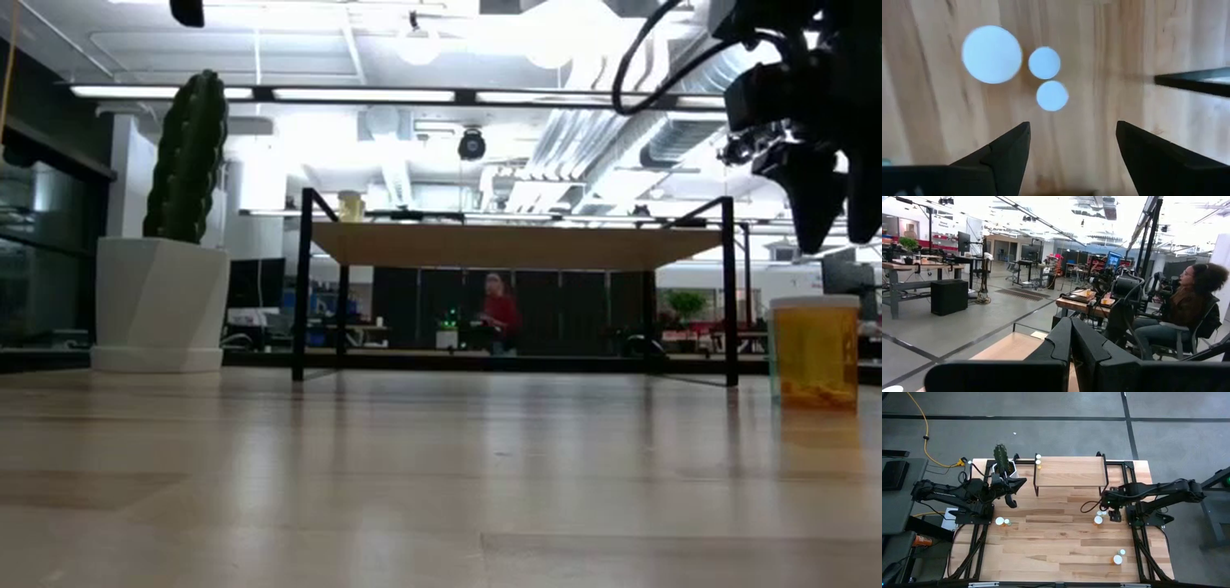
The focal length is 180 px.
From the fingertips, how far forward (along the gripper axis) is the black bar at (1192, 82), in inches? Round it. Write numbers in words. two inches
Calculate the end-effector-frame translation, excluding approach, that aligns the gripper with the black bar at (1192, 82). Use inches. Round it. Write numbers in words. four inches right, one inch up
